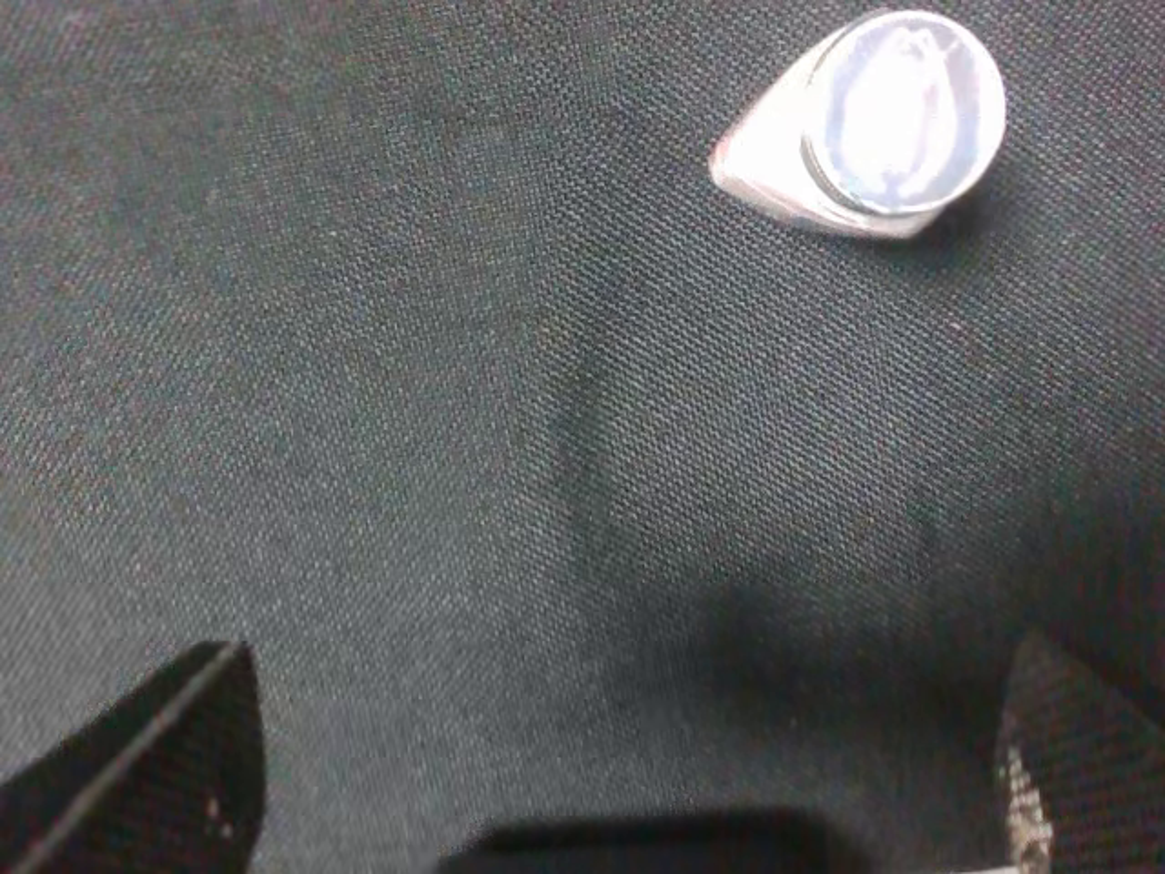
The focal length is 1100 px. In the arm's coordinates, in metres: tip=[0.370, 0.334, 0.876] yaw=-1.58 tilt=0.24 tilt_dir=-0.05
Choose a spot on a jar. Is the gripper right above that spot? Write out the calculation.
Jar: pixel (872, 119)
Where the gripper would land: (598, 465)
Offset right in the image ≈ 0.042 m
Offset up in the image ≈ 0.071 m
Image right, in the arm's axes = (cos(yaw), sin(yaw)) = (cos(-1.58), sin(-1.58)) = (-0.009, -1.000)
Image up, in the arm's axes = (-sin(yaw), cos(yaw)) = (1.000, -0.009)
Move = offset right * image right + offset up * image up = 0.042 * (-0.009, -1.000) + 0.071 * (1.000, -0.009) = (0.071, -0.043) m
Goal = tip + move = (0.370, 0.334) + (0.071, -0.043) = (0.441, 0.291) m
Length of the move = sqrt(0.071^2 + (-0.043)^2) = 0.083 m
Lined up (within 0.02 m)? 0.083 >= 0.02, so no
